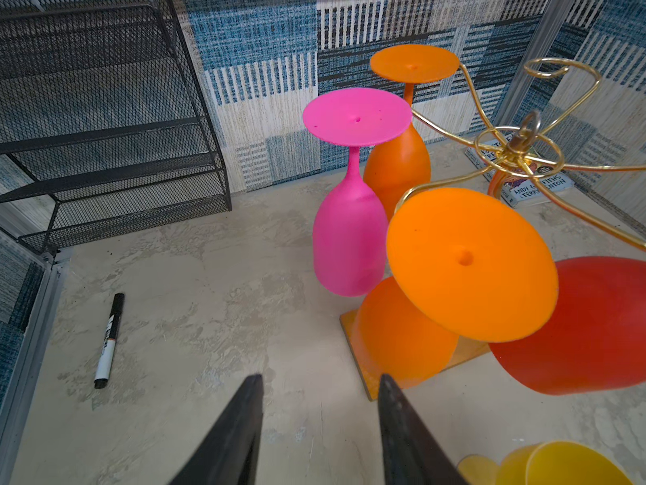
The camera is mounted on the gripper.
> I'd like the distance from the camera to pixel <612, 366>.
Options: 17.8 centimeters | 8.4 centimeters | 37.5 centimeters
17.8 centimeters
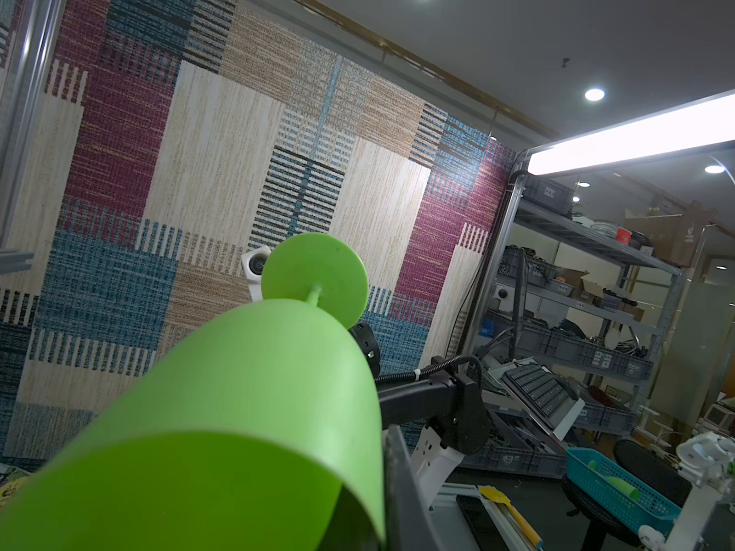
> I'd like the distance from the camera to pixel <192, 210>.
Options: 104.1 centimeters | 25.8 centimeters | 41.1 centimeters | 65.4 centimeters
65.4 centimeters
